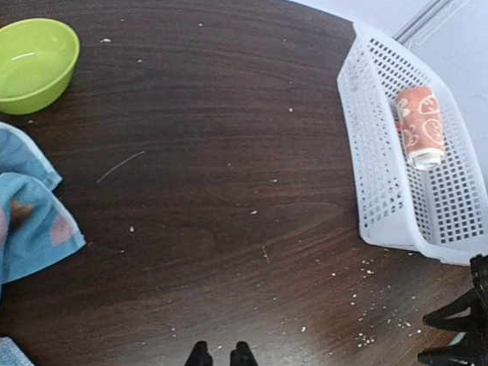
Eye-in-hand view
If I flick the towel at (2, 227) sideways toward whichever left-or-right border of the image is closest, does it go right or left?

left

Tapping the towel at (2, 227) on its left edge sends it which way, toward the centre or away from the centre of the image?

toward the centre

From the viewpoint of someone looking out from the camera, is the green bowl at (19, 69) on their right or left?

left

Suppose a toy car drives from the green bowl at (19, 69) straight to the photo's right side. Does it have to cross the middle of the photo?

yes

